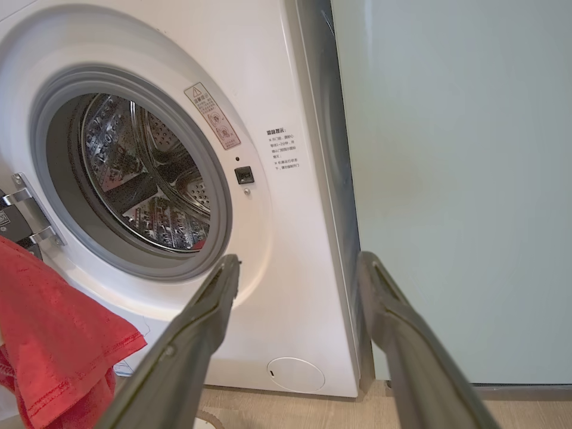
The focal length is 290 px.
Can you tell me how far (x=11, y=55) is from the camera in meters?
0.367

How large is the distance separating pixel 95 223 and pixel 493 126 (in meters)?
0.611

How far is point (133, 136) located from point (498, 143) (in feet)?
2.403

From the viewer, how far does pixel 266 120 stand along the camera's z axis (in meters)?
0.320

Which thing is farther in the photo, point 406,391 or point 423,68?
point 423,68

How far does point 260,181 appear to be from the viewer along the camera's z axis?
14.81 inches

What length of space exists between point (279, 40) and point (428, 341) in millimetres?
295

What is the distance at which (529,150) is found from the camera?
285 mm

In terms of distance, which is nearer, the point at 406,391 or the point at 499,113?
the point at 406,391

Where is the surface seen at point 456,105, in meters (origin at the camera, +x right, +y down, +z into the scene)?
(0.169, -0.109, 0.281)

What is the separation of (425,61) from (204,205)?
2.095 feet

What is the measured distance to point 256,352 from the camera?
0.536 metres

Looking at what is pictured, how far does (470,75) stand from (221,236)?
363 mm

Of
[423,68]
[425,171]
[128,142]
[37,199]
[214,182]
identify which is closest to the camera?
[423,68]

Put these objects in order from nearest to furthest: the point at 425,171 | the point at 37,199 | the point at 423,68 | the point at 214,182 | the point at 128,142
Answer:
the point at 423,68 → the point at 425,171 → the point at 214,182 → the point at 37,199 → the point at 128,142

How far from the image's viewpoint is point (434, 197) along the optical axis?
12.95 inches

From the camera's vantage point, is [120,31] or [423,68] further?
[120,31]

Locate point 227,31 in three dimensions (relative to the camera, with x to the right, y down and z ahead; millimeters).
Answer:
(-58, -183, 288)

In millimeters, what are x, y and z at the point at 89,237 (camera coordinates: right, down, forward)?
(-344, 40, 512)

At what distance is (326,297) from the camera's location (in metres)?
0.428

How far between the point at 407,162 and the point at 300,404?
0.524 metres

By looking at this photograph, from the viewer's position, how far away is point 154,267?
52.1cm

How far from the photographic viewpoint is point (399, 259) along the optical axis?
377 mm
